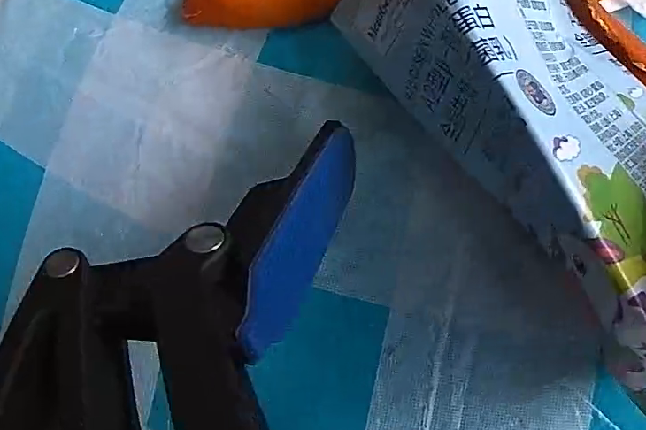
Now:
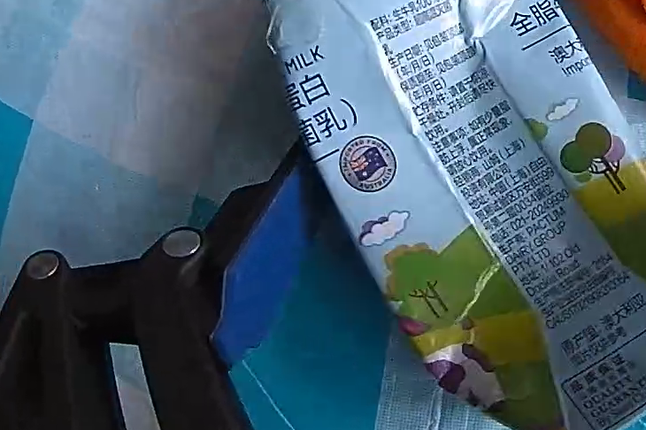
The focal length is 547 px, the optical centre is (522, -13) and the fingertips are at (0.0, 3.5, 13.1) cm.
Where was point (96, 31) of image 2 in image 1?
[103, 87]
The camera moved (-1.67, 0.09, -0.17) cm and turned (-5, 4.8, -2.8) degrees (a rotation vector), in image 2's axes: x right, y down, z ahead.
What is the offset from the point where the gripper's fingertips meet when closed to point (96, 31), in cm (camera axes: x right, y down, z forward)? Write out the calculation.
In image 1: (103, 87)
Lens distortion: too large to triangulate
Depth by eye ≈ 11.7 cm
Right of the camera ≈ -11.8 cm
Down from the camera ≈ 1.2 cm
Offset = (right, down, depth) − fingertips = (-11.8, 1.2, 11.7) − (0.0, 3.5, 13.1) = (-11.8, -2.3, -1.4) cm
Between the fingers? no
